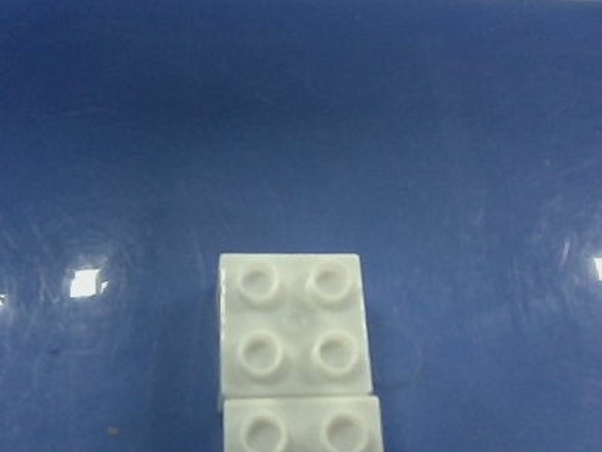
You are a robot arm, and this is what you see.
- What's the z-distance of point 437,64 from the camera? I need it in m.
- approximately 0.219 metres
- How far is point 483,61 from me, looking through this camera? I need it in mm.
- approximately 222 millimetres
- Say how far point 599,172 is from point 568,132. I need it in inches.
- approximately 0.6 inches
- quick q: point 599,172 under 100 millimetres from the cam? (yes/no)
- no
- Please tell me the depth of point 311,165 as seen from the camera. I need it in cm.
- approximately 19.8 centimetres
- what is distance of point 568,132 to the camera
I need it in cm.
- approximately 21.5 centimetres
